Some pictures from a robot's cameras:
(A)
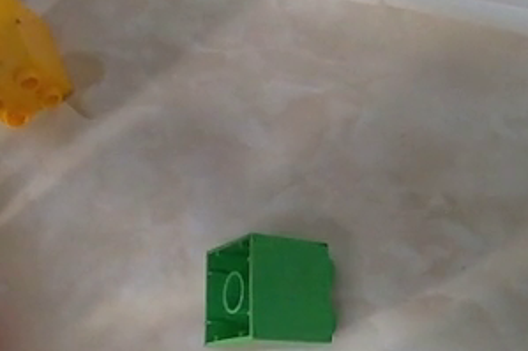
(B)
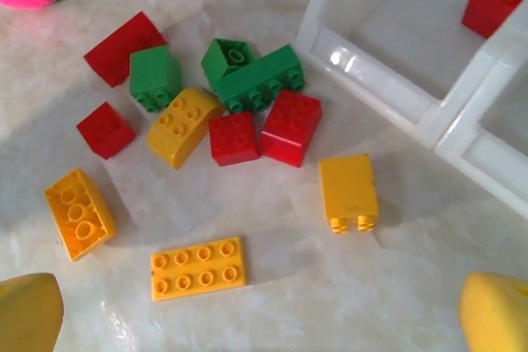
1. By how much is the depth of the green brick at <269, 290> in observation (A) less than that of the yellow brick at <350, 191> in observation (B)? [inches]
1.6 inches.
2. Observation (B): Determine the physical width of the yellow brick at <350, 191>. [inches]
1.3 inches.
